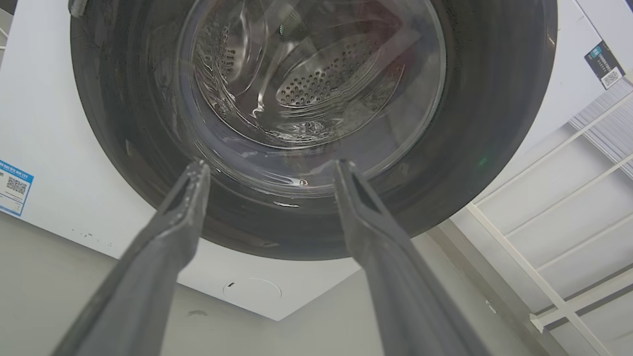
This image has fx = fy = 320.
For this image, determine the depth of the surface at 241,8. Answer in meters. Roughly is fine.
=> 0.35 meters.
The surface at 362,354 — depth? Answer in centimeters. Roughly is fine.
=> The depth is 86 centimeters.
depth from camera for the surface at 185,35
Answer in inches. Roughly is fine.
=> It's about 13 inches away.
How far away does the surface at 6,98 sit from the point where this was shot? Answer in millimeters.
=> Maybe 339 millimeters.
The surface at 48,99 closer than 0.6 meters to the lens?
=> yes
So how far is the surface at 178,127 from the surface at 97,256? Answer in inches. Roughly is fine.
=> Roughly 14 inches.
